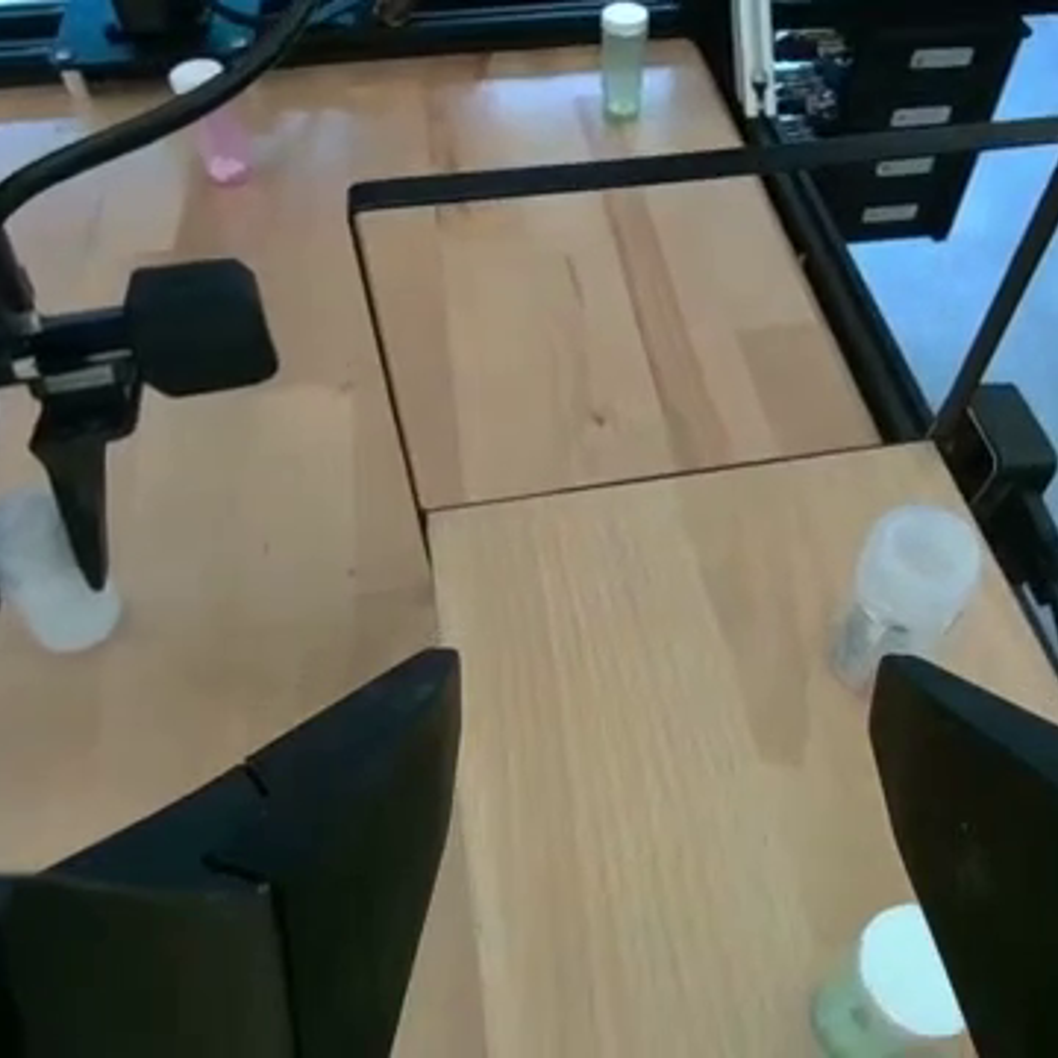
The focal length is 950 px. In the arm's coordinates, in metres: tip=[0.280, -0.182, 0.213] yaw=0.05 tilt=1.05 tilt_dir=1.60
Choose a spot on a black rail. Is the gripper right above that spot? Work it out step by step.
Black rail: at (847, 289)
Where the gripper would land: below the image
Error right in the image ≈ 0.132 m
Error up in the image ≈ 0.363 m
Image right, in the arm's axes = (cos(yaw), sin(yaw)) = (cos(0.05), sin(0.05)) = (0.999, 0.050)
Image up, in the arm's axes = (-sin(yaw), cos(yaw)) = (-0.050, 0.999)
Move = error right * image right + error up * image up = 0.132 * (0.999, 0.050) + 0.363 * (-0.050, 0.999) = (0.114, 0.369) m
New position = tip + move = (0.280, -0.182) + (0.114, 0.369) = (0.394, 0.187) m
Distance to move = sqrt(0.114^2 + 0.369^2) = 0.386 m
Lined up (within 0.02 m)? 0.386 >= 0.02, so no
